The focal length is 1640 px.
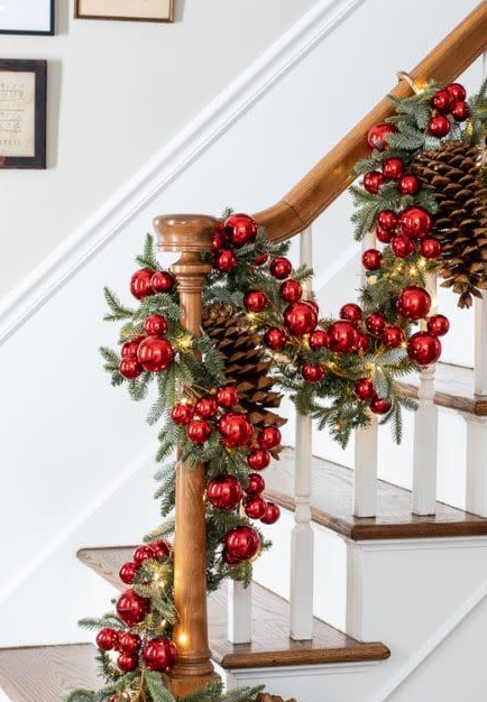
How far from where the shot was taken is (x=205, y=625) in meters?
2.84

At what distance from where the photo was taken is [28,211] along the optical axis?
3.83m

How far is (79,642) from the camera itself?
154 inches

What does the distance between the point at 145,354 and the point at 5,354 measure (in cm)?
119

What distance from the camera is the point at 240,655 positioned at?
2882 mm

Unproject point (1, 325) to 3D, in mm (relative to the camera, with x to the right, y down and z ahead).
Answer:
(-559, -59, 3811)

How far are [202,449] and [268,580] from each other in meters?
0.73

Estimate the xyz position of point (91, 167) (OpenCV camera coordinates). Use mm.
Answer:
(-357, -432, 3862)

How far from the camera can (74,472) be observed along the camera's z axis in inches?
153

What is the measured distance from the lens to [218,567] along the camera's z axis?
2890 millimetres

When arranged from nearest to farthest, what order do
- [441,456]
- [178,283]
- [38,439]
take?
[178,283], [441,456], [38,439]

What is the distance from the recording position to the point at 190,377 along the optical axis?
2728 mm

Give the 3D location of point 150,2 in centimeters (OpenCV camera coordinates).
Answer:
(-22, -82, 385)

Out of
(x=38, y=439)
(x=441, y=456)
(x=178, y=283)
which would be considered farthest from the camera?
(x=38, y=439)

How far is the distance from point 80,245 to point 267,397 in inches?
45.9

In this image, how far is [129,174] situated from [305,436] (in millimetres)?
1180

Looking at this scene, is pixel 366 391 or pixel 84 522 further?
pixel 84 522

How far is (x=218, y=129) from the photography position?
3.92 m

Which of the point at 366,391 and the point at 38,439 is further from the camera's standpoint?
the point at 38,439

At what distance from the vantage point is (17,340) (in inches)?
151

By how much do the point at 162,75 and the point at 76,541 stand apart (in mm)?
1120

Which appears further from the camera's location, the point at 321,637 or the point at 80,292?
the point at 80,292

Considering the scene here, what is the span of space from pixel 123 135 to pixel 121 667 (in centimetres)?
148
